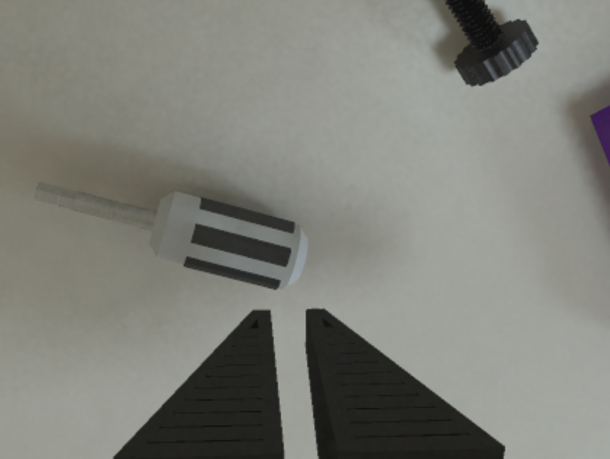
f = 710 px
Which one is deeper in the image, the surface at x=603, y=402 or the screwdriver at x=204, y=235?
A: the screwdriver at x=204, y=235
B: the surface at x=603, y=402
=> B: the surface at x=603, y=402
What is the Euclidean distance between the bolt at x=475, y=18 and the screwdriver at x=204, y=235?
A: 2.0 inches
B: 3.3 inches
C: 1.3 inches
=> B: 3.3 inches
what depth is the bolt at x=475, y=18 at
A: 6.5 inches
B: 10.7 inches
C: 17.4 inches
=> A: 6.5 inches
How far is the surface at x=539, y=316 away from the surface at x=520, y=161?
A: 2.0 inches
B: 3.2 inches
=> A: 2.0 inches
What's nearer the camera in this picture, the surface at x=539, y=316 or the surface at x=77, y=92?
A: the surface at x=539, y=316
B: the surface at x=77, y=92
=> B: the surface at x=77, y=92
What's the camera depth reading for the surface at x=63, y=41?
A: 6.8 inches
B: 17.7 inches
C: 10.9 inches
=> A: 6.8 inches
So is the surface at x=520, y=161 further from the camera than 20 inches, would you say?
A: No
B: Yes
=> A: No
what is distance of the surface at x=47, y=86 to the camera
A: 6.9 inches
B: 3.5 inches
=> A: 6.9 inches
